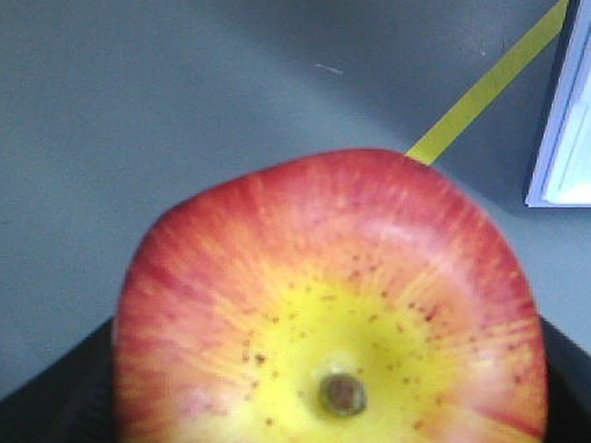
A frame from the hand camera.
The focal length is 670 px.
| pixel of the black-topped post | No black-topped post visible |
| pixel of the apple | (x=331, y=346) |
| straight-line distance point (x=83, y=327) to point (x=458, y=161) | 0.78 meters |
